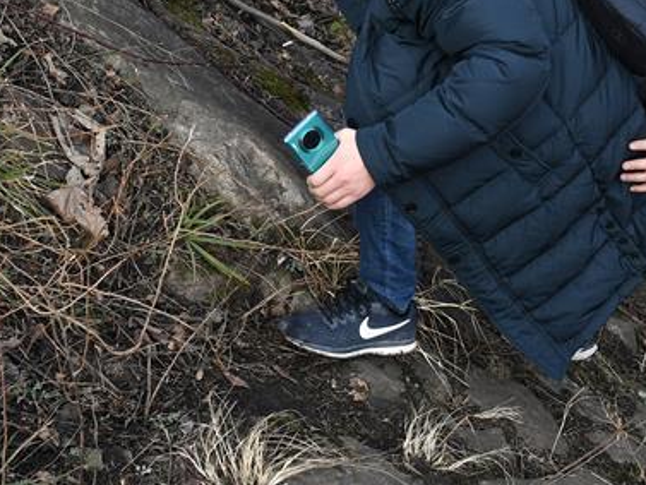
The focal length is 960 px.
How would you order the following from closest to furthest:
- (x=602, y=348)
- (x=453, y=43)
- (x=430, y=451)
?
(x=453, y=43)
(x=430, y=451)
(x=602, y=348)

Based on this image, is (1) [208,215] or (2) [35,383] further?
(1) [208,215]

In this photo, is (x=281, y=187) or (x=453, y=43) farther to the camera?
(x=281, y=187)

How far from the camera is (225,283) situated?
109 inches

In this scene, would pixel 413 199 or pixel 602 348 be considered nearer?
pixel 413 199

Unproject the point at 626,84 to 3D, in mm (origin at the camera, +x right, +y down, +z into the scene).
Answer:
(750, -391, 2349)

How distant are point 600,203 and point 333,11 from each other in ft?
7.27

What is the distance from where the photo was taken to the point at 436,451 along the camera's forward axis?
260 cm

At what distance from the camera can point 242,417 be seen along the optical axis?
8.20ft

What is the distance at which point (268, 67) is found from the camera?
3653 mm

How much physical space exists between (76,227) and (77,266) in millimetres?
121

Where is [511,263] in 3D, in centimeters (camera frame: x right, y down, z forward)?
(48, 5, 245)

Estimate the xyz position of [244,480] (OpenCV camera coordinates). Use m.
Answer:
(-0.18, 0.55, 2.30)

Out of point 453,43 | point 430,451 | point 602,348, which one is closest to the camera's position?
point 453,43

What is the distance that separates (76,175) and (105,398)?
25.2 inches

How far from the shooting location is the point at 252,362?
2682 mm

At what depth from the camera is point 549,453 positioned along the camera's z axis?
2802mm

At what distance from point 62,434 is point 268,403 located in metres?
0.53

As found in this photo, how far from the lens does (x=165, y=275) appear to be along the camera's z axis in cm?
269

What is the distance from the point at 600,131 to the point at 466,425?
928 mm

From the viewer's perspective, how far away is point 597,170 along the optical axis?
7.84ft

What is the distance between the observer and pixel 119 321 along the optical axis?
2.58 meters

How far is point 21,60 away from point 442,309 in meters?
1.50
